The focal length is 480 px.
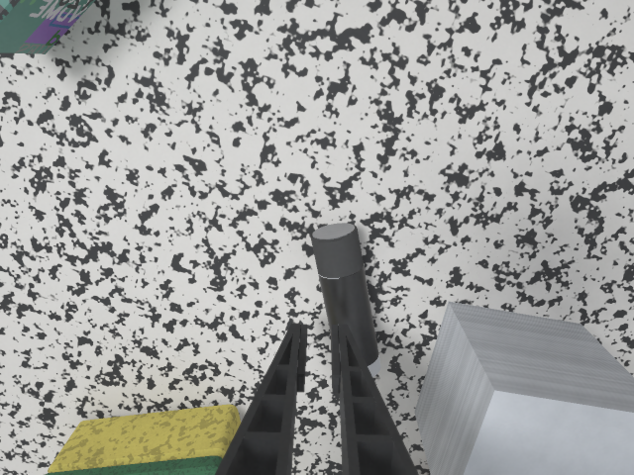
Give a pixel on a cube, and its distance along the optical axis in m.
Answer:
(523, 398), 0.116 m

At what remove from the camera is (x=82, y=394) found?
0.173 m

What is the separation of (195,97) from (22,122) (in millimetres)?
52

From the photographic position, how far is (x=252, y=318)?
16.1 cm

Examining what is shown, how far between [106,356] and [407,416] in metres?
0.110

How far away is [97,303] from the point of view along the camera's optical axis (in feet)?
0.526

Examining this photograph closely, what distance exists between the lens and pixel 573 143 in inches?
5.51

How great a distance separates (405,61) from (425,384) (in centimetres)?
10.7

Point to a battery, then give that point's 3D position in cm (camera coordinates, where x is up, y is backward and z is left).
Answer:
(346, 286), at (-1.5, -14.1, -0.9)

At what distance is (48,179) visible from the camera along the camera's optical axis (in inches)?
5.75

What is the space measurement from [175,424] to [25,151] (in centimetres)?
10.1

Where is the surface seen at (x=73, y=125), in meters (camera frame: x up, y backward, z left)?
(0.033, -0.140, 0.072)

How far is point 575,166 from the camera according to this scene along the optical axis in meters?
0.142

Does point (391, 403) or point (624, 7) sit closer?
point (624, 7)

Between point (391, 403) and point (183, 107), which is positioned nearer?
point (183, 107)

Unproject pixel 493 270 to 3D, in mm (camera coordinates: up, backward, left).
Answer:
(-11, -154, -57)

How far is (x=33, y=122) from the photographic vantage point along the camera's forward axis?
0.140 m

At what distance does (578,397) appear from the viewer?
11.9 centimetres
